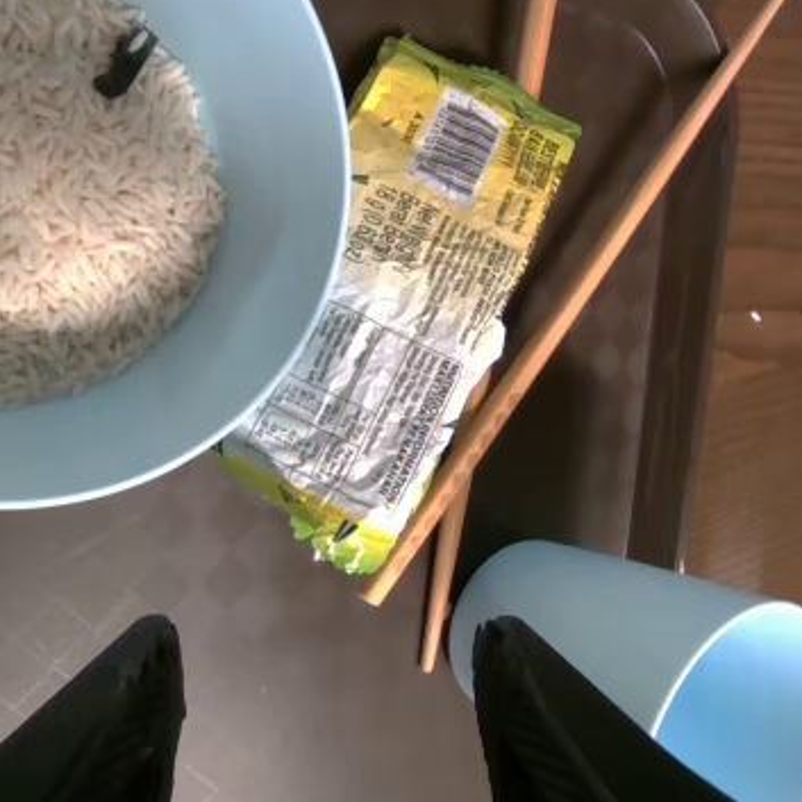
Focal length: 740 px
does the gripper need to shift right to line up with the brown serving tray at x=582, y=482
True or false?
True
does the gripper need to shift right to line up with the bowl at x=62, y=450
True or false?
False
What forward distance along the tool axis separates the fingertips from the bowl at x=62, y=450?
Roughly 0.054 m ahead of the tips.
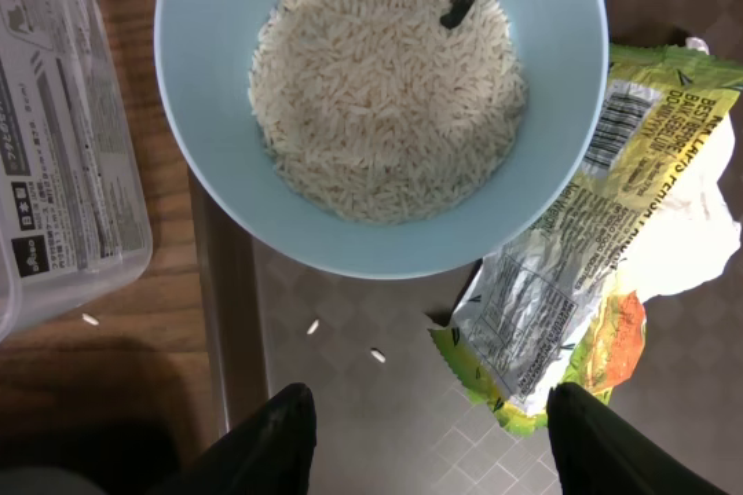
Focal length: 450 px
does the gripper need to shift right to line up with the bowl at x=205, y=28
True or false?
False
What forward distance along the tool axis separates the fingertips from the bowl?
Roughly 0.072 m ahead of the tips.
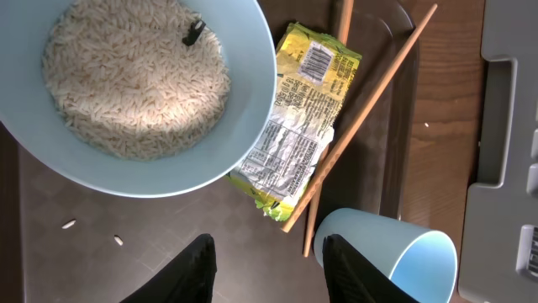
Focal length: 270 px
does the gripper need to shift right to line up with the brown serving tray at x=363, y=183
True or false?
True
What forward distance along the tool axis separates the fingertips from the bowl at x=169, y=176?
Roughly 0.053 m ahead of the tips.
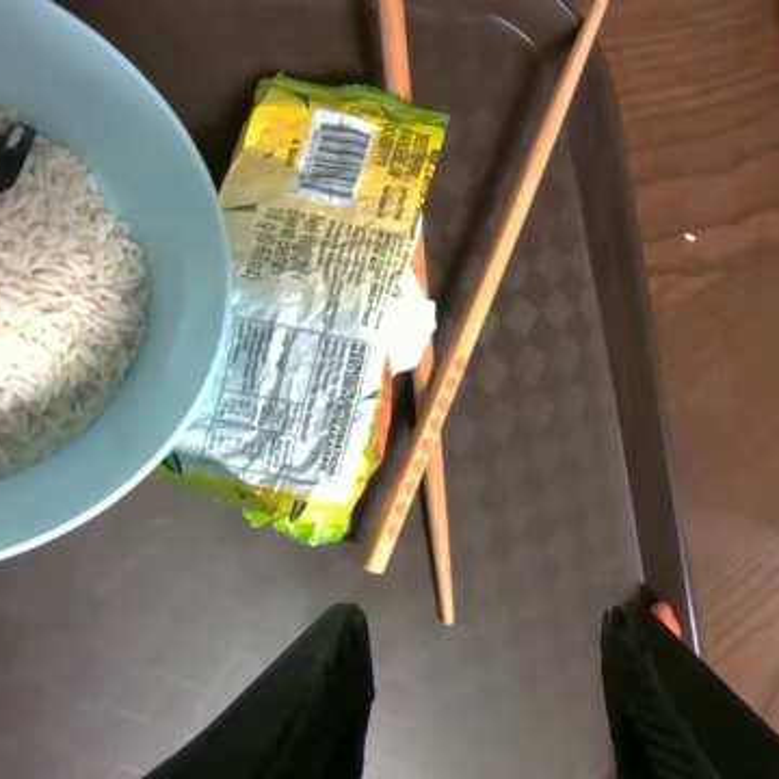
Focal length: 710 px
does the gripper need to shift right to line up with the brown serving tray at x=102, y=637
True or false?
False
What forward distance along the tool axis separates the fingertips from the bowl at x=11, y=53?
Roughly 0.101 m ahead of the tips.
